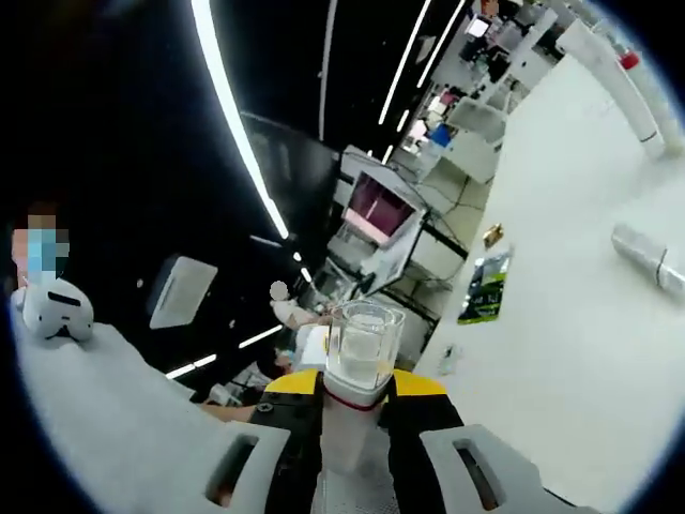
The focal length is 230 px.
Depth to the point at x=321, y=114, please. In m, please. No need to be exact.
about 3.0 meters
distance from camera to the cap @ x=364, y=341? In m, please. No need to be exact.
about 0.1 meters
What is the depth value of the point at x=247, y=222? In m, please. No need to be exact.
about 3.1 meters
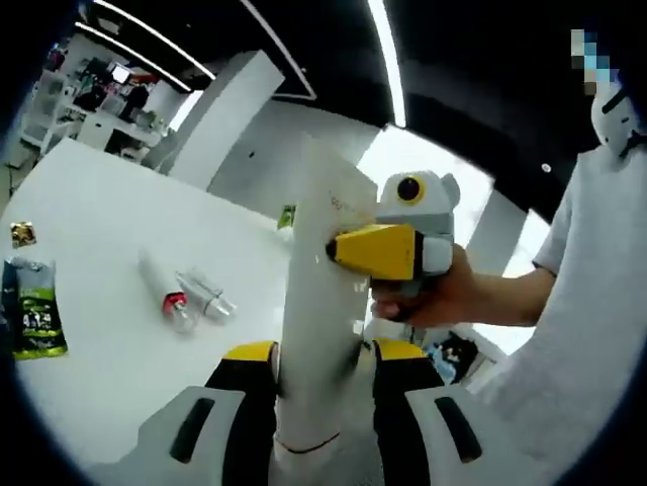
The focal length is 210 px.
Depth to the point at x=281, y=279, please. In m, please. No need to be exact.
about 0.7 meters
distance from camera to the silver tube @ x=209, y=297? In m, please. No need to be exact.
about 0.3 meters
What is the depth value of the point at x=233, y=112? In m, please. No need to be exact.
about 2.3 meters
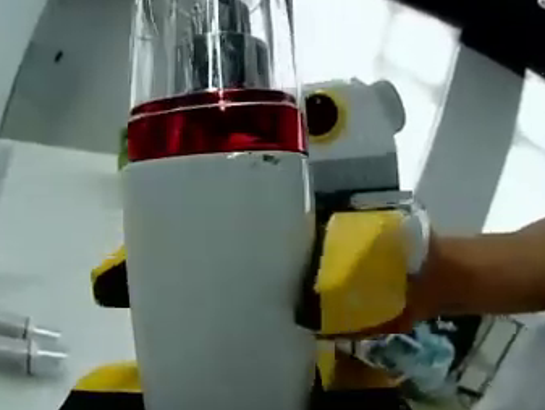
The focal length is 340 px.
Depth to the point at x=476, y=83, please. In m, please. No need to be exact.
about 2.3 meters
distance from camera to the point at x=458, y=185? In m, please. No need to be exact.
about 2.3 meters
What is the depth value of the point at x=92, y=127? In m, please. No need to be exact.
about 2.7 meters
